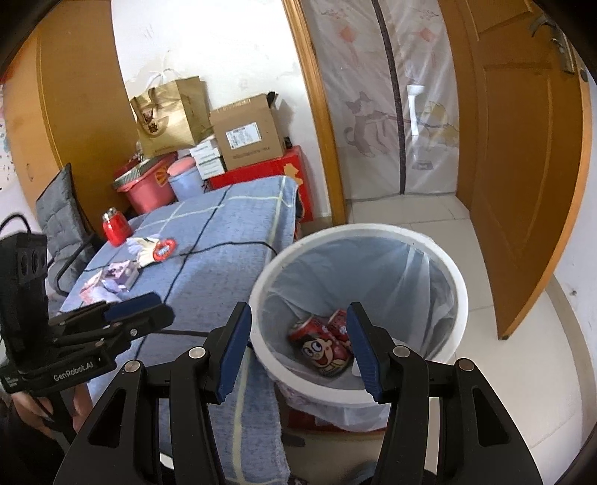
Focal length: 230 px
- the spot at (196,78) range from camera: 0.719 meters
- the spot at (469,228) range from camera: 0.972 meters
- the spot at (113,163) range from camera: 0.800 meters
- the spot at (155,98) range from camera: 0.617 meters
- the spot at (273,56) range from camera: 0.705 meters
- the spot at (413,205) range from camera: 1.250 meters
